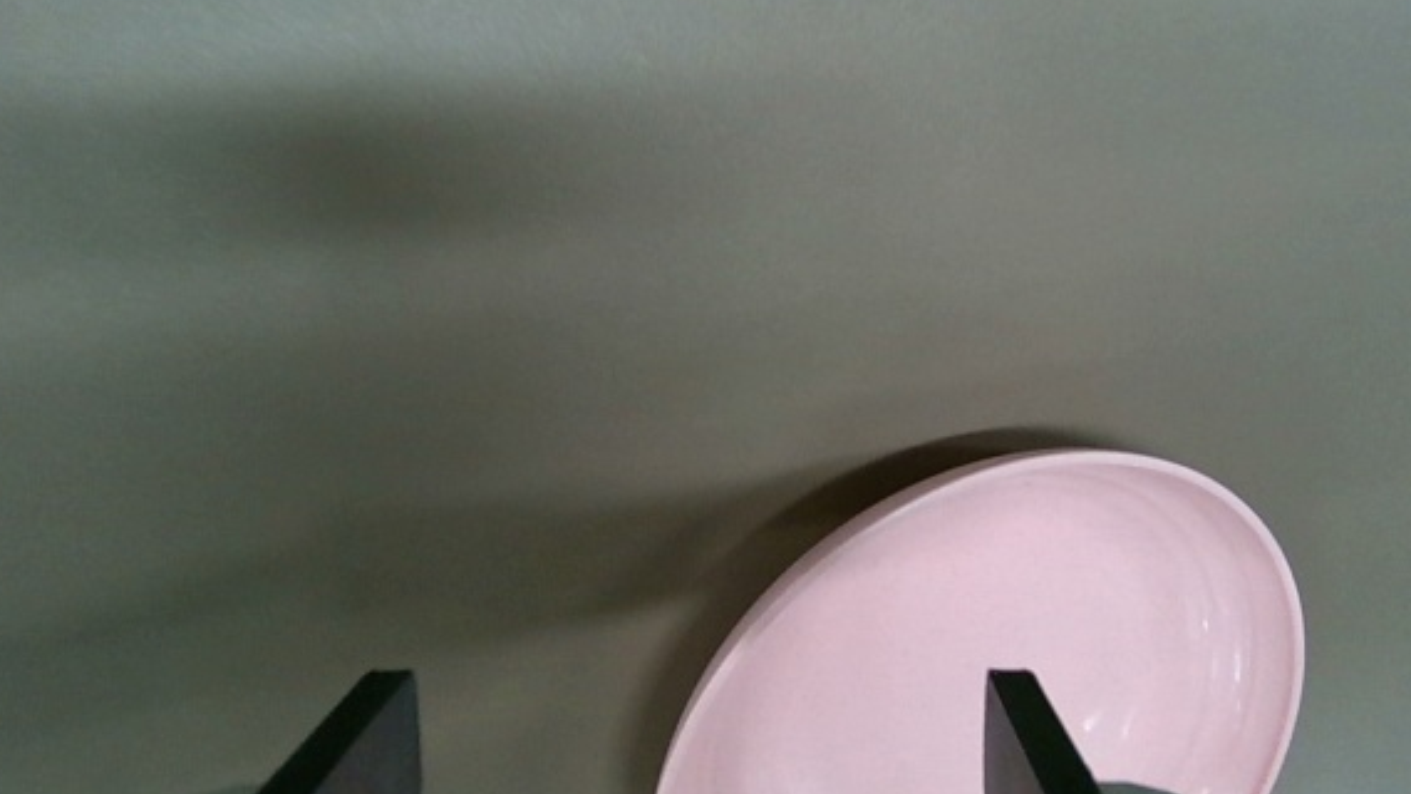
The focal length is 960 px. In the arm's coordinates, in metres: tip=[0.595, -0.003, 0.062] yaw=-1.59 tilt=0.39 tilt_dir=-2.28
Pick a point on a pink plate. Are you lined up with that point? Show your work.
Pink plate: pixel (819, 790)
Going straight down, the gripper lands at: (629, 504)
Gap right in the picture ~ 0.045 m
Gap up in the picture ~ -0.096 m
Picture right, in the arm's axes = (cos(yaw), sin(yaw)) = (cos(-1.59), sin(-1.59)) = (-0.019, -1.000)
Picture up, in the arm's axes = (-sin(yaw), cos(yaw)) = (1.000, -0.019)
Move = gap right * picture right + gap up * picture up = 0.045 * (-0.019, -1.000) + (-0.096) * (1.000, -0.019) = (-0.097, -0.043) m
Goal = tip + move = (0.595, -0.003) + (-0.097, -0.043) = (0.498, -0.046) m
Length of the move = sqrt((-0.097)**2 + (-0.043)**2) = 0.106 m
Lined up (within 0.02 m)? 0.106 >= 0.02, so no
